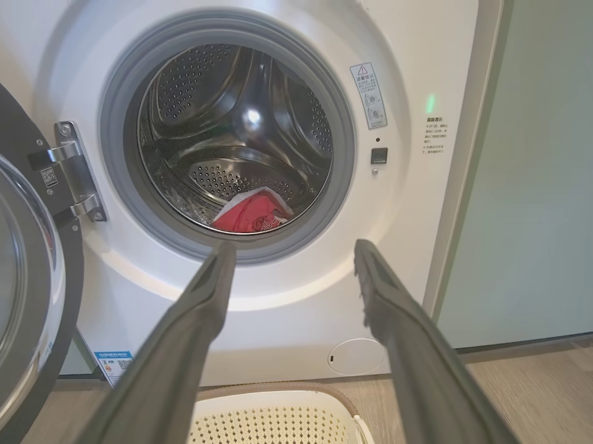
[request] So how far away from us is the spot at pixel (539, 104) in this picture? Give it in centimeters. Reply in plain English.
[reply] The camera is separated from the spot at pixel (539, 104) by 38.2cm.
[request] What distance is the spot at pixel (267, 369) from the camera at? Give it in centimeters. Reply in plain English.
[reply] In this image, the depth of the spot at pixel (267, 369) is roughly 60.9cm.
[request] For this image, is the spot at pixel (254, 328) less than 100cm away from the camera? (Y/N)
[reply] Y
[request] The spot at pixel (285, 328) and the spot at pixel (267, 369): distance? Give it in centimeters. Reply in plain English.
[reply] The spot at pixel (285, 328) and the spot at pixel (267, 369) are 12.0cm apart.
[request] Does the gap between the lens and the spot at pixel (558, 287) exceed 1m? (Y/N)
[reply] N
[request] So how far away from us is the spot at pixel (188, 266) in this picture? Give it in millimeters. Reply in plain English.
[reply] The distance between the lens and the spot at pixel (188, 266) is 496mm.
